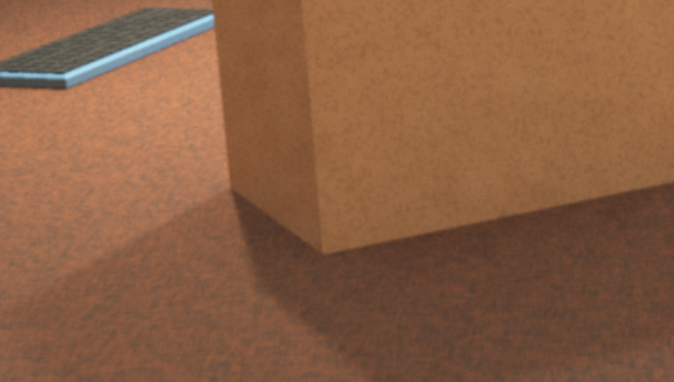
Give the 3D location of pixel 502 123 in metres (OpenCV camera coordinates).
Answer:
(0.119, -0.049, 1.193)

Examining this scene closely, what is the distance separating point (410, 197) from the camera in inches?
46.42

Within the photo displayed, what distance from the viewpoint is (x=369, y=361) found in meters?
0.972

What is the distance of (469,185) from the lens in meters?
1.195

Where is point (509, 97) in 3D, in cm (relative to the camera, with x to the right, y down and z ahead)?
(12.4, -6.7, 119.1)

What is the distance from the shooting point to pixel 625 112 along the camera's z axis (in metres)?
1.232

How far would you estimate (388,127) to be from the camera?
1.159m

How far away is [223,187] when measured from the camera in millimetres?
1343

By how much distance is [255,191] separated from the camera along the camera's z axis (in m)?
1.280

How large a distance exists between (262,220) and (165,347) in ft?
0.812

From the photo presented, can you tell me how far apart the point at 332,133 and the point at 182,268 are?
14.1 centimetres

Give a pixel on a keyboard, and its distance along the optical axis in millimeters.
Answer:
(95, 49), 1845 millimeters

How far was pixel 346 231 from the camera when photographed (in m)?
1.166
